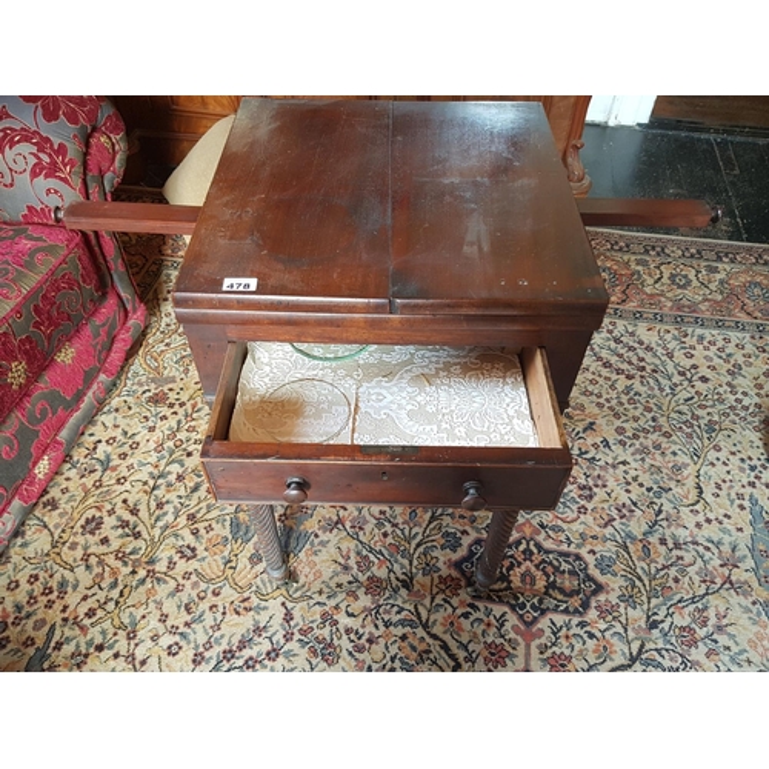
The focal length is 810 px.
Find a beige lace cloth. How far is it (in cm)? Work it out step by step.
Location: (383, 394)
Edges: (239, 391), (528, 400)
Span in the image = sqrt((528 - 239)^2 + (400 - 391)^2) = 289 px
Physical span: about 41.1 cm
Depth = focal length * physical span / span in the image = 810 * 41.1 / 289 = 115.2 cm
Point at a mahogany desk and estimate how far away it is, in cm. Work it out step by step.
Location: (391, 283)
Edges: (368, 103), (479, 583)
Span in the image = sqrt((479 - 368)^2 + (583 - 103)^2) = 493 px
Physical span: about 66.7 cm
Depth = focal length * physical span / span in the image = 810 * 66.7 / 493 = 109.6 cm
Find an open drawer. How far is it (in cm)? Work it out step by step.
Location: (389, 459)
Edges: (202, 459), (571, 459)
Span in the image = 571 - 202 = 369 px
Physical span: about 45.4 cm
Depth = focal length * physical span / span in the image = 810 * 45.4 / 369 = 99.7 cm
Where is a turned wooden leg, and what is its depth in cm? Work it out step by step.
Location: (494, 546)
Edges: (482, 586), (508, 511)
Span in the image = sqrt((508 - 482)^2 + (586 - 511)^2) = 79 px
Physical span: about 11.9 cm
Depth = focal length * physical span / span in the image = 810 * 11.9 / 79 = 122.0 cm
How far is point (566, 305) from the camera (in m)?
1.05
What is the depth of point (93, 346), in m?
1.55
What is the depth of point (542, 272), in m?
1.08
